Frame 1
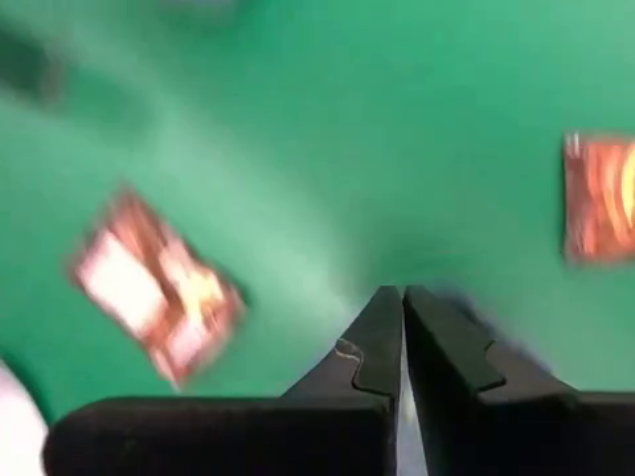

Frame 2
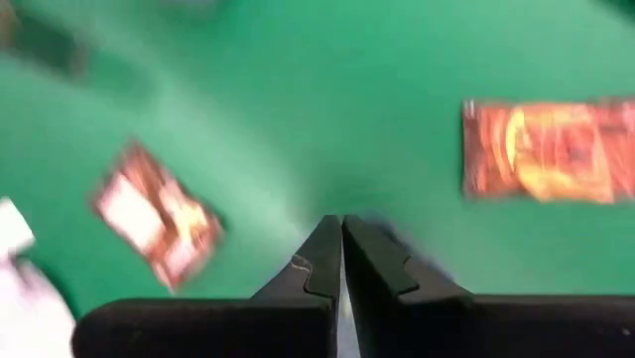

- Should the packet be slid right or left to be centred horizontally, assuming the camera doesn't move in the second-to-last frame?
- Right
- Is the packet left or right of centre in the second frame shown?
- Left
